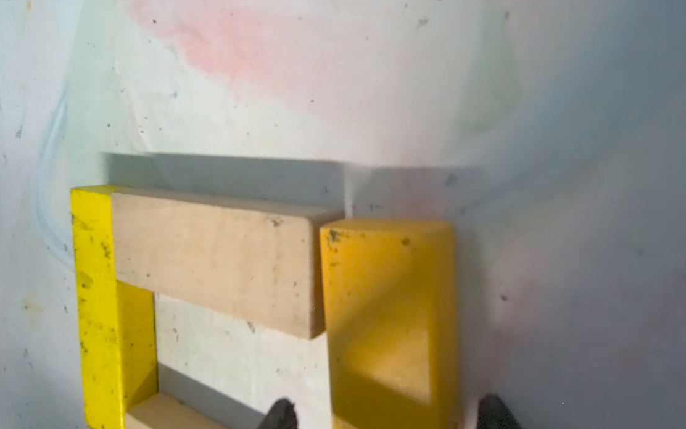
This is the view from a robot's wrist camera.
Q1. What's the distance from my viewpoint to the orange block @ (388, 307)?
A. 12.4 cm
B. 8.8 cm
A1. B

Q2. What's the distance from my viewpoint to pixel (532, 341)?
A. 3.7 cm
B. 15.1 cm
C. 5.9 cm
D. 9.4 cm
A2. D

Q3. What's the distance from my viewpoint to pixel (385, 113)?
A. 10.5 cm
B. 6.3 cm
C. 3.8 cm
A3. A

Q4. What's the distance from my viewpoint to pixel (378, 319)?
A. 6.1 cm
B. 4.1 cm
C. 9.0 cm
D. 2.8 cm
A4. C

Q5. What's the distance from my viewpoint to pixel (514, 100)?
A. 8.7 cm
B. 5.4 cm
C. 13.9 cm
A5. A

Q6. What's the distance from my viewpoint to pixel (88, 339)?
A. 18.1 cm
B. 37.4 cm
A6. A

